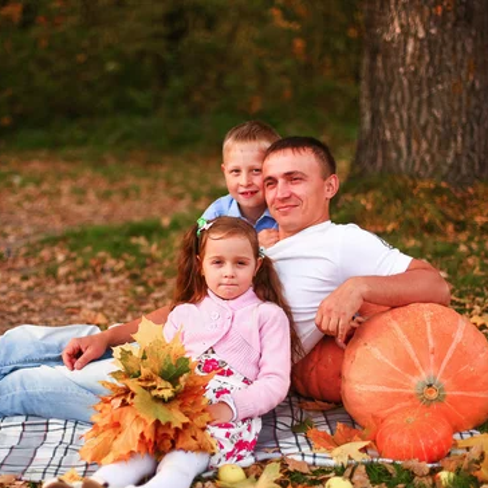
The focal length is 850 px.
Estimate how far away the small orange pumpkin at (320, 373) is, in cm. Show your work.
Edge pixels: (327, 335), (327, 402)
Physical span ≈ 33.6 cm
Span in the image = 402 − 335 = 67 px
Depth = focal length × physical span / span in the image = 850 × 33.6 / 67 = 426.3 cm
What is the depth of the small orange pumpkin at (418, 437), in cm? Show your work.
Edge pixels: (374, 434), (453, 434)
Physical span ≈ 33.8 cm
Span in the image = 453 − 374 = 79 px
Depth = focal length × physical span / span in the image = 850 × 33.8 / 79 = 363.7 cm
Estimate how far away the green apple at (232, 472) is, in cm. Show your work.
Edge pixels: (217, 474), (245, 474)
Physical span ≈ 11.8 cm
Span in the image = 245 − 217 = 28 px
Depth = focal length × physical span / span in the image = 850 × 11.8 / 28 = 358.2 cm
